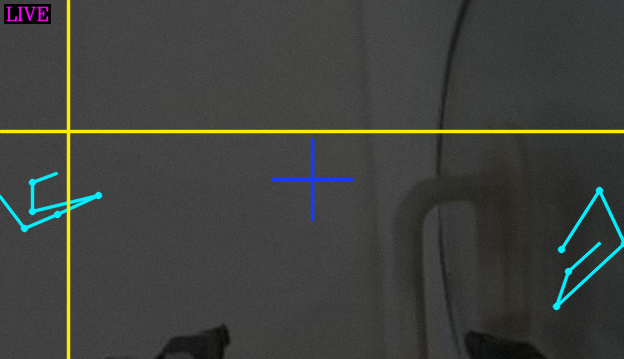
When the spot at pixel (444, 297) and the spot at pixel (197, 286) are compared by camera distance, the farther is the spot at pixel (197, 286).
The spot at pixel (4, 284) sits 538 mm from the camera.
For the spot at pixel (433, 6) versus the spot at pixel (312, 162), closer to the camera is the spot at pixel (433, 6).
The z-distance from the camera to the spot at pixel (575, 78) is 205 mm.
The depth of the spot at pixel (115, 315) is 552 mm.
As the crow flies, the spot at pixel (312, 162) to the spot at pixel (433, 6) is 228 mm.
